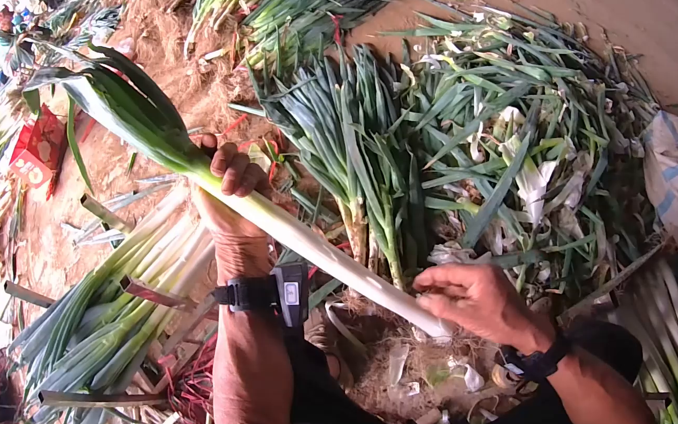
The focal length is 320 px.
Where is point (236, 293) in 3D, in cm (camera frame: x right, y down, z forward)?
(-10.8, 8.6, 31.9)

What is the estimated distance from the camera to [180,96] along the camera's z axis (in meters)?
1.284

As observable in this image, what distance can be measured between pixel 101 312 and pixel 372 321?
0.732 meters

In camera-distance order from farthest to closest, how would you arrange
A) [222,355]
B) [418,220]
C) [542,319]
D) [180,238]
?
[418,220] → [180,238] → [222,355] → [542,319]

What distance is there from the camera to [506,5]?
1.364 metres

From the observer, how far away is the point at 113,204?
3.566 ft

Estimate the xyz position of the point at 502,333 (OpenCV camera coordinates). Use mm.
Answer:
(163, 124, 278)

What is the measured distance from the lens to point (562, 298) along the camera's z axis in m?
0.740

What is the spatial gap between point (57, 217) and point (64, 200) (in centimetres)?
11.0

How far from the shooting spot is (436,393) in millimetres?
718

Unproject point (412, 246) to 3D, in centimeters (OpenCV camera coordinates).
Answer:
(19.4, 9.1, 82.9)

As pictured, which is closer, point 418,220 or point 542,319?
point 542,319

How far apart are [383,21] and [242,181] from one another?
1.393 metres

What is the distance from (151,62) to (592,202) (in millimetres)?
2126

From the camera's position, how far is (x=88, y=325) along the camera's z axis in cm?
58.3

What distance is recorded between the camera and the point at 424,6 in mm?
1370

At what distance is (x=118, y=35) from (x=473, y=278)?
9.458 ft

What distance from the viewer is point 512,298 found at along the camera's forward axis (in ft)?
0.924

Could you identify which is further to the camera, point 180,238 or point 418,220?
point 418,220

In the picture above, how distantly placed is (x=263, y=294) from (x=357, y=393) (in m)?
0.578

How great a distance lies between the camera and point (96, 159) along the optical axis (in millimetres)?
1258

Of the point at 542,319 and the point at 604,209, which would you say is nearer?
the point at 542,319

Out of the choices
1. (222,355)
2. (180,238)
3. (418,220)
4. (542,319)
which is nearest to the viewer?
(542,319)
